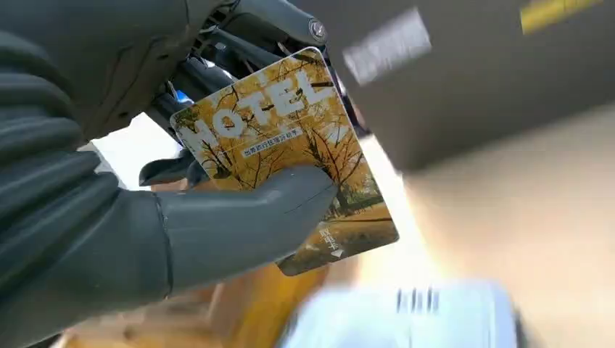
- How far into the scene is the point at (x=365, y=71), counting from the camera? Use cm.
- 28.6 centimetres.
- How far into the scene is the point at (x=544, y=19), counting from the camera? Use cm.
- 23.7 centimetres.
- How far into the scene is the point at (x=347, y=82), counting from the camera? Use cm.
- 29.4 centimetres.
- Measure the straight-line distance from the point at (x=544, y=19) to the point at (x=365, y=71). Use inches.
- 5.4 inches.
